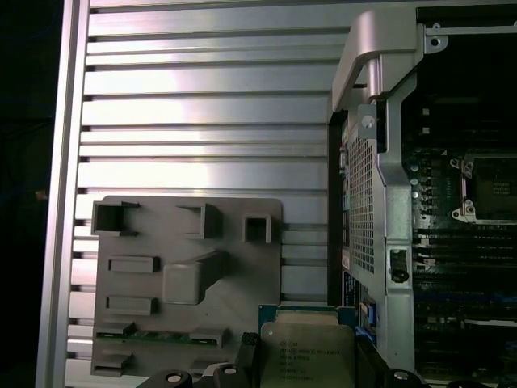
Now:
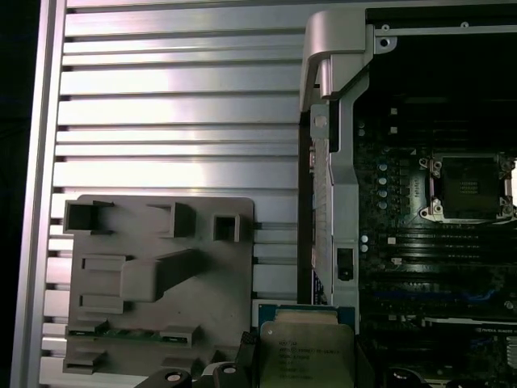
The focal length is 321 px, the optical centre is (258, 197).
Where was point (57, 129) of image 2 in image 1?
[81, 130]
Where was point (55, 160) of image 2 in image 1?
[79, 160]
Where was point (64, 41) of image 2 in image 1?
[87, 41]
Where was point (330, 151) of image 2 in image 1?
[378, 152]
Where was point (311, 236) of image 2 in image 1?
[341, 237]
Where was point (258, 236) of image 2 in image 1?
[285, 237]
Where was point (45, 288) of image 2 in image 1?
[70, 289]
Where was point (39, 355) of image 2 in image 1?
[65, 357]
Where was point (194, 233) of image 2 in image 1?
[222, 234]
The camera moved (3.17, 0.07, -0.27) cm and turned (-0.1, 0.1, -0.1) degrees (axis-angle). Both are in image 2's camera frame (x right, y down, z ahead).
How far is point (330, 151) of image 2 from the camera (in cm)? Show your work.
Match in image 1: (378, 152)
Lens distortion: small
With the camera's turn undone = (378, 152) rotated by (0.1, -0.1, 0.1) degrees = (377, 152)
Parallax in x = 377 - 330 = 47 px
Pixels from centre = 377 - 258 = 119 px
Depth = (focal length * move right - pixels from centre * move ahead) / parallax = (321 * 3.17 - 119 * (-0.27)) / 47 = (1017.57 - (-32.13)) / 47 = 1049.7 / 47 = 22.3 cm
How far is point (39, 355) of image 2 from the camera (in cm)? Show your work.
Match in image 1: (65, 357)
Lens distortion: small
With the camera's turn undone = (65, 357) rotated by (0.1, -0.1, 0.1) degrees = (64, 356)
Parallax in x = 64 - 39 = 25 px
Pixels from centre = 64 - 258 = -194 px
Depth = (focal length * move right - pixels from centre * move ahead) / parallax = (321 * 3.17 - (-194) * (-0.27)) / 25 = (1017.57 - 52.38) / 25 = 965.19 / 25 = 38.6 cm
